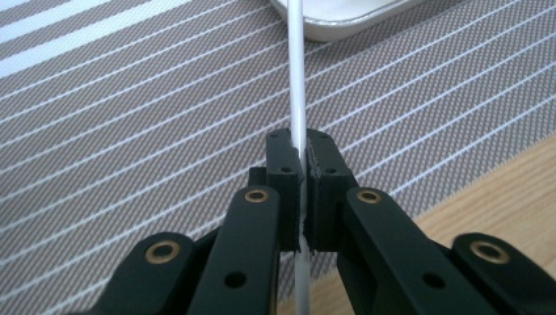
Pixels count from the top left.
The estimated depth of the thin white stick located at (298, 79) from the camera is 10 centimeters.
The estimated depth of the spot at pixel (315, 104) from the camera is 13 centimeters.
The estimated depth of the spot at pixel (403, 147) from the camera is 12 centimeters.
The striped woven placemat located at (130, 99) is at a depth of 13 centimeters.
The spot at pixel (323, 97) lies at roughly 13 centimeters from the camera.
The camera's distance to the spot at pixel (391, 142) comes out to 12 centimeters.
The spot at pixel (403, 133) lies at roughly 12 centimeters from the camera.
